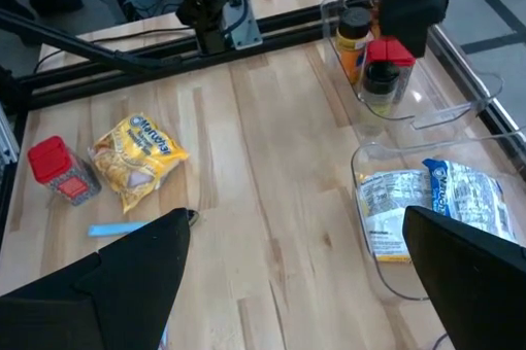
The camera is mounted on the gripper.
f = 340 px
1. Does the beef ramen packet at <136, 154> measure less than 7 cm from side to side? Reply YES or NO.
NO
2. How far away does the red lid at <50, 159> sit from the point where this was shot? Answer in a sentence.
The depth at the red lid at <50, 159> is 43.8 cm.
3. Say the depth of the beef ramen packet at <136, 154>. Answer in a sentence.
The distance between the lens and the beef ramen packet at <136, 154> is 47.8 cm.
